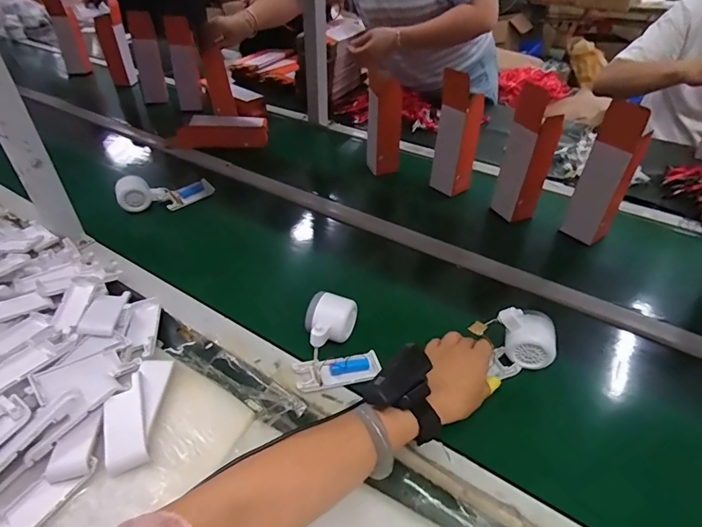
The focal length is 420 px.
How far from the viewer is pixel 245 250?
1.164m

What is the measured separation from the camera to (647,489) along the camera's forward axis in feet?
2.091

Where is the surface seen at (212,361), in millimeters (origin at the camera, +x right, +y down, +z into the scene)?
(-175, 125, 536)

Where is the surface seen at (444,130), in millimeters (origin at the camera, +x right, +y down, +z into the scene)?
(183, -260, 823)

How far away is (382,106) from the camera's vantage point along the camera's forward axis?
85.7 cm

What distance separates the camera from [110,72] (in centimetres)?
147.8

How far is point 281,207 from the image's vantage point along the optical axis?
1.122 m

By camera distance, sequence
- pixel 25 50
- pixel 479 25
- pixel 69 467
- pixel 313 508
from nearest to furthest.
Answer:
pixel 313 508
pixel 69 467
pixel 479 25
pixel 25 50

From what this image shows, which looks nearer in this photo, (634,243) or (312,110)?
(634,243)

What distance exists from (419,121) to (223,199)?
1.821 ft

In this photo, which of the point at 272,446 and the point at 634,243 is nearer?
the point at 272,446

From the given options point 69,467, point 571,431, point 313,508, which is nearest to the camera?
point 313,508

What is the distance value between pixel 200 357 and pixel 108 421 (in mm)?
122

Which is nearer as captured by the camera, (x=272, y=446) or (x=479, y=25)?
(x=272, y=446)

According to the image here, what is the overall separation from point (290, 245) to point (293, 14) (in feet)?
2.061

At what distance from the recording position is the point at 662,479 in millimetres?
635

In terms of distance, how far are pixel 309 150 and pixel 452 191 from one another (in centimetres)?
41.1

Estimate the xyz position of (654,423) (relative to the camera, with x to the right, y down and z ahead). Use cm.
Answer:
(48.6, 25.7, 67.7)

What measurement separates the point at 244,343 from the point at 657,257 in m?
0.713

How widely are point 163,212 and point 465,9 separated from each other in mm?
851

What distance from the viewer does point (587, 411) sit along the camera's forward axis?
731 millimetres

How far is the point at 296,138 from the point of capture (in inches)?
44.78

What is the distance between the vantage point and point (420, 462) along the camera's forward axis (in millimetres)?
435
